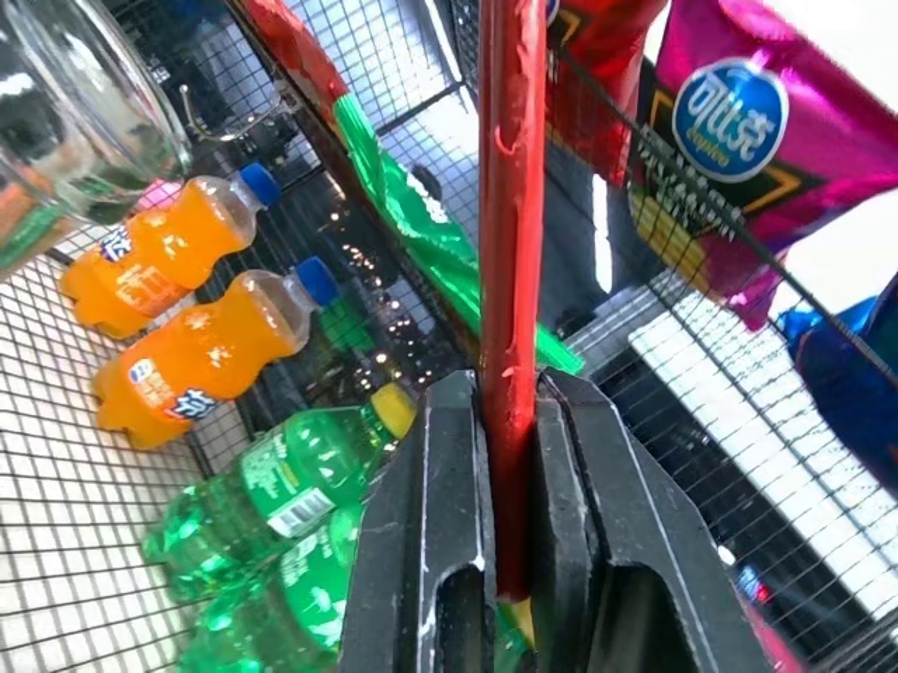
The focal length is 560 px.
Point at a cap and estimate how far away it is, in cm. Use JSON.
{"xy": [394, 407], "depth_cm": 30.0}
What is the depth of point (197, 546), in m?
0.288
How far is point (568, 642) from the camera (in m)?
0.062
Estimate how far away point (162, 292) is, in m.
0.376
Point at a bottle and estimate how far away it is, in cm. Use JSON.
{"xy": [160, 255], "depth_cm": 36.7}
